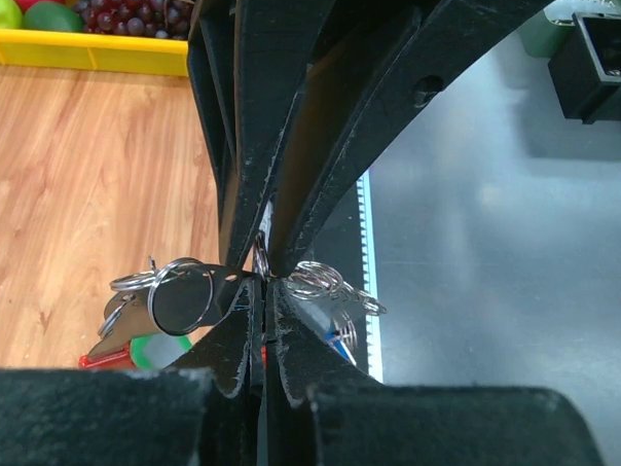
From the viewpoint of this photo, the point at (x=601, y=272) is 522 millimeters away.
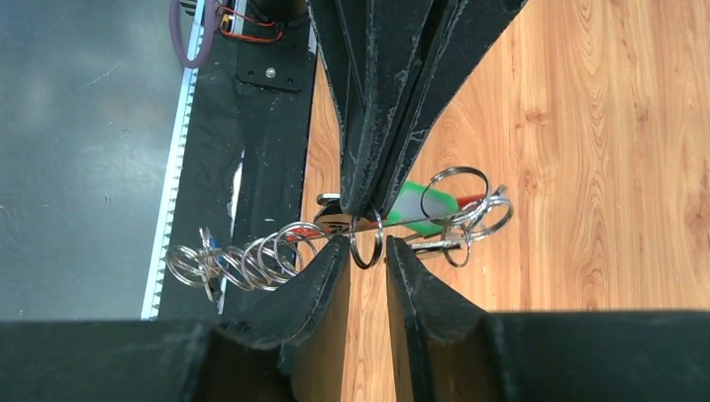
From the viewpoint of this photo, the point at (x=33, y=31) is 404 millimeters away.
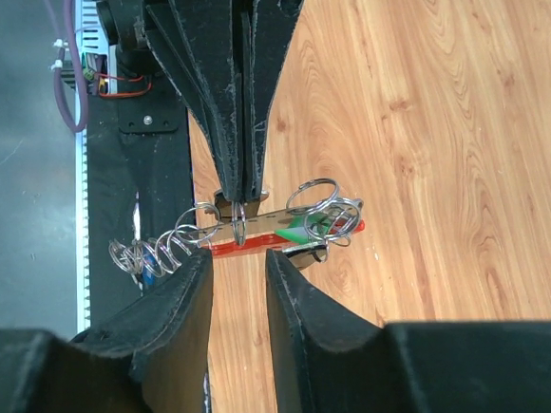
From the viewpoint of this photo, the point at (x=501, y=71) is 612 millimeters away.
